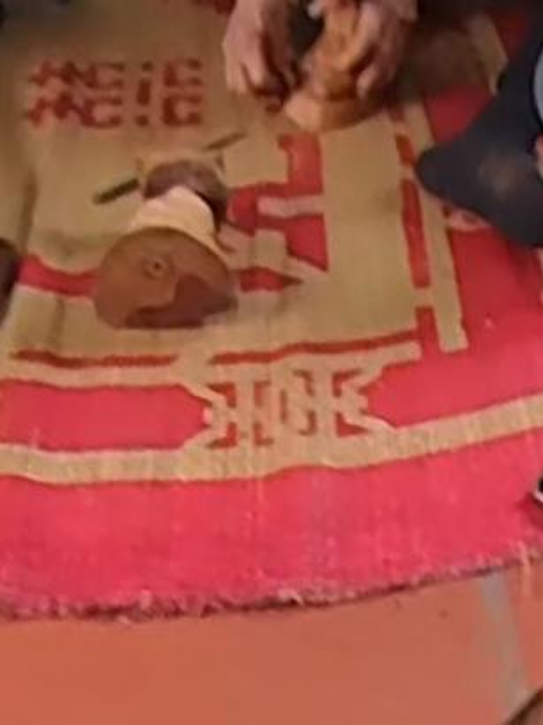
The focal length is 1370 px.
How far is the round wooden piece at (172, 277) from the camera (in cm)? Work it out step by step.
Edge pixels: (92, 283), (236, 284)
True size ~ 11.9 cm
Size in pixels = sqrt((236 - 92)**2 + (284 - 283)**2) = 144 px
Distance = focal length * true size / size in pixels = 1370 * 11.9 / 144 = 113.2 cm
